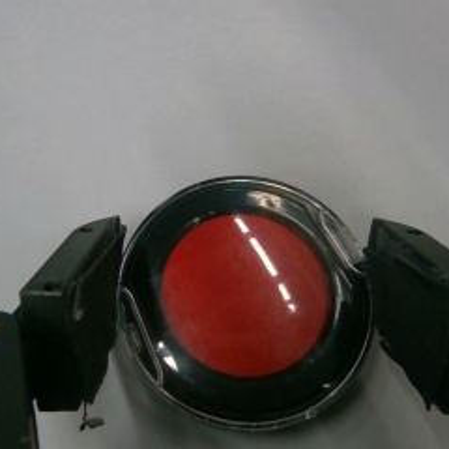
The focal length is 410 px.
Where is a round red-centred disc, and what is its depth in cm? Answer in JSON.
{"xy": [246, 298], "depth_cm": 8.4}
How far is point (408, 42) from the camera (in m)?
0.14
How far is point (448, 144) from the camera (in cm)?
12.6
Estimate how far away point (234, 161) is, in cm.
12.5
